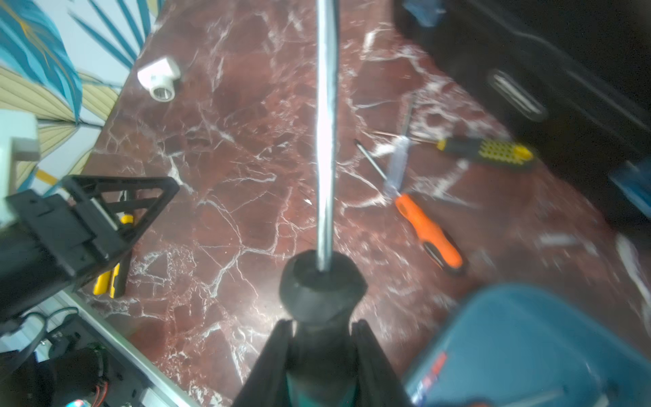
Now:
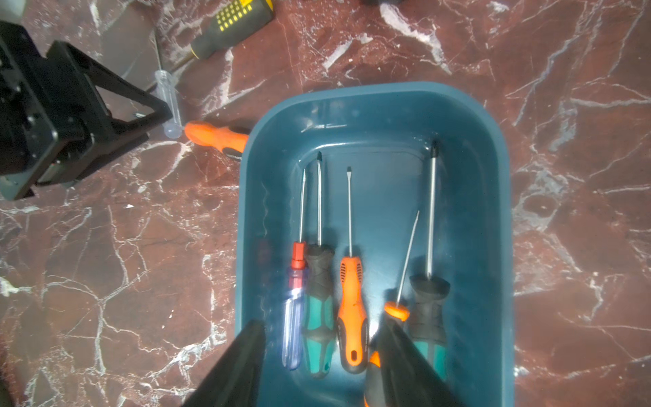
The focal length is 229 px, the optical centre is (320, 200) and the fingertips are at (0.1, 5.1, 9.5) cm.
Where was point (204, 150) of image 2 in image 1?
[396, 214]
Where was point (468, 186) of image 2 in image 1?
out of view
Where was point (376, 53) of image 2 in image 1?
[594, 268]
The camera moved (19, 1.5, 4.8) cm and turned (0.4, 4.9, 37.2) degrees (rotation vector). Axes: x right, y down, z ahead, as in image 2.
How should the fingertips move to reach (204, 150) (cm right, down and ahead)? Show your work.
Match in image 1: (396, 214)
Lens distortion: small
Corrected for the turn = (396, 214) rotated by (-0.4, -4.9, -37.2) degrees = (370, 174)
Shift in x = 370 - 204 = 166 px
Pixels from centre = 370 - 320 = 50 px
Depth = (focal length * move right - pixels from centre * move ahead) / shift = (229 * 19 - 50 * 4.8) / 166 = (4351 - 240) / 166 = 4111 / 166 = 24.8 cm
Right of the camera: about -12.5 cm
Down from the camera: about -5.1 cm
From the fingertips = (right, down, depth) - fingertips = (-12.5, -5.1, 24.8) - (0.1, 5.1, 9.5) = (-12.6, -10.2, 15.3) cm
If I closed now, would that point be between the fingertips? no
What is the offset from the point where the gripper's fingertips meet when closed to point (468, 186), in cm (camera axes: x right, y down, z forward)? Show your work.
Match in image 1: out of view, so can't triangulate
Estimated depth: about 16.3 cm
Right of the camera = (x - centre x) * depth / focal length = (468 - 320) * 16.3 / 229 = 10.5 cm
Down from the camera = (y - centre y) * depth / focal length = (186 - 200) * 16.3 / 229 = -1.0 cm
From the fingertips = (right, down, depth) - fingertips = (10.5, -1.0, 16.3) - (0.1, 5.1, 9.5) = (10.4, -6.1, 6.8) cm
If I closed now, would that point be between the fingertips? no
